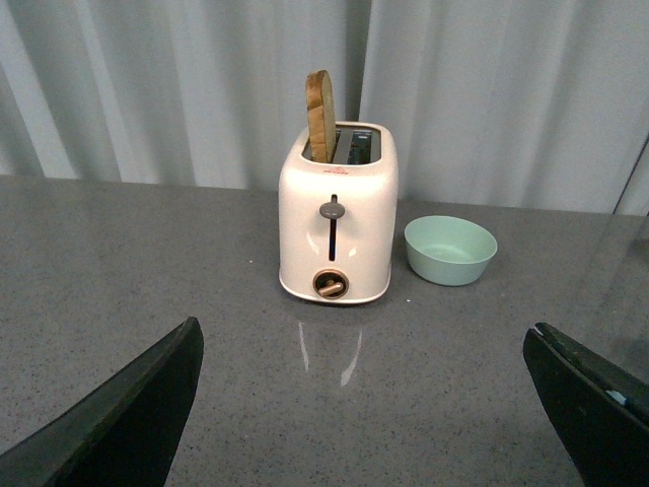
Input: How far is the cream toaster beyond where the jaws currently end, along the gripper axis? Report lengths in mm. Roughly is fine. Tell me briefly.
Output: About 280 mm, forward only.
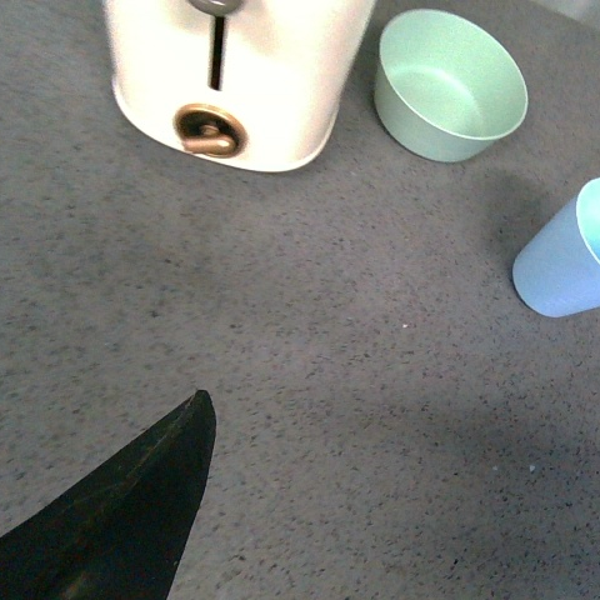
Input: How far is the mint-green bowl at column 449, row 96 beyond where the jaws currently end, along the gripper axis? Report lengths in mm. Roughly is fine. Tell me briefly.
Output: About 371 mm, forward only.
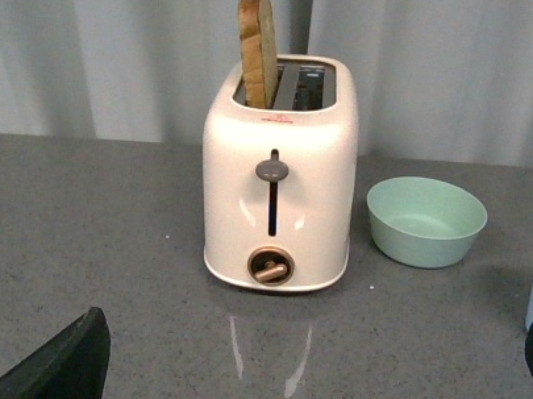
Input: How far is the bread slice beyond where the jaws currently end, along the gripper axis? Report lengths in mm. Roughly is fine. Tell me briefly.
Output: About 365 mm, forward only.
